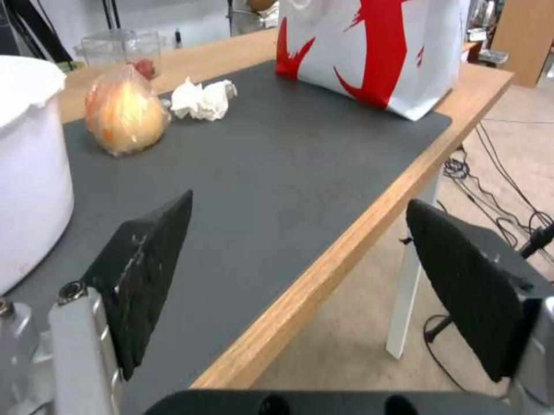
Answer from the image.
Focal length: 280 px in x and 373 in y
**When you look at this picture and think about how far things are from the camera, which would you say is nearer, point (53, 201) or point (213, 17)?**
I'd say point (53, 201).

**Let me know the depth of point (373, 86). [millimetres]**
The camera is 424mm from point (373, 86).

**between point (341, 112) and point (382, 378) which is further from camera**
I'd go with point (382, 378).

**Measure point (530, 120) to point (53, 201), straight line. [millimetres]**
Just about 3278mm.

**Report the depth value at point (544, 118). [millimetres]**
Maybe 2430mm.

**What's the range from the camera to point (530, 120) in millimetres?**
It's 2402mm away.

